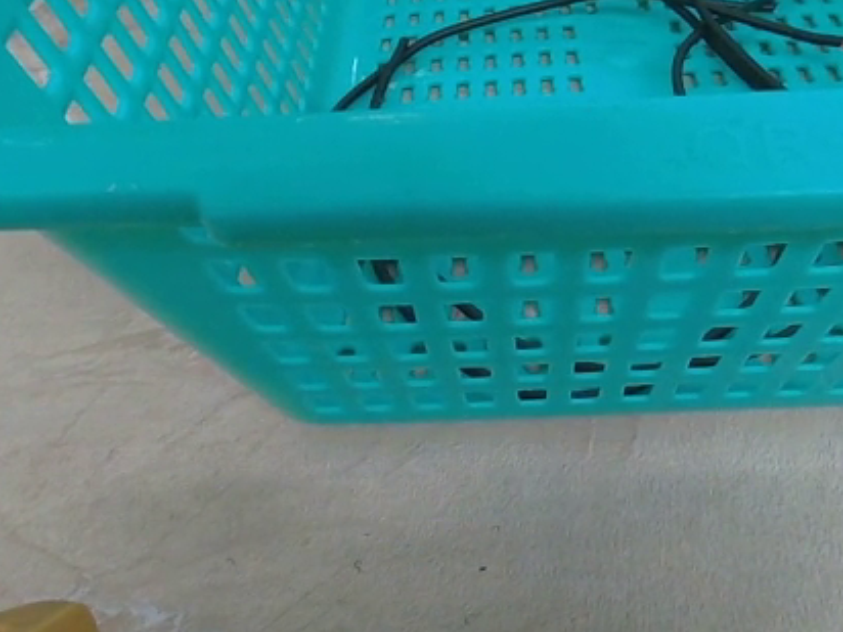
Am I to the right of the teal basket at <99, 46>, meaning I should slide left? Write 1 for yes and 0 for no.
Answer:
1
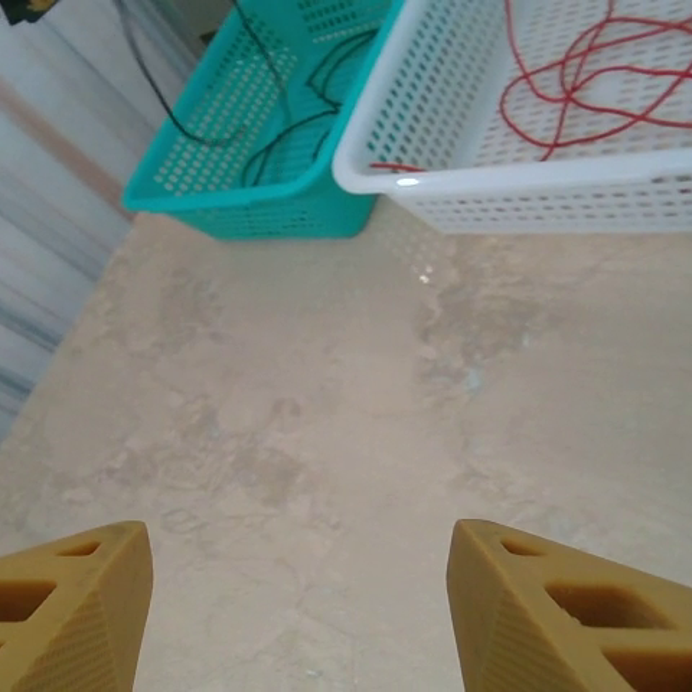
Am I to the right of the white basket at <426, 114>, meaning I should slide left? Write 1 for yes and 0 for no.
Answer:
0
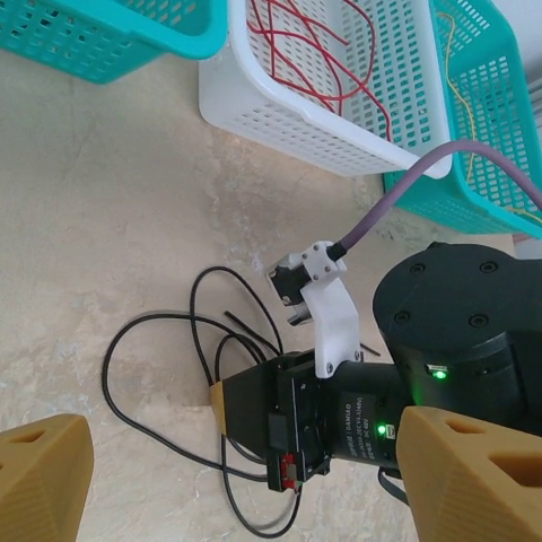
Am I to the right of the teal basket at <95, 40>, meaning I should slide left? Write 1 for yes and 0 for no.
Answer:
1
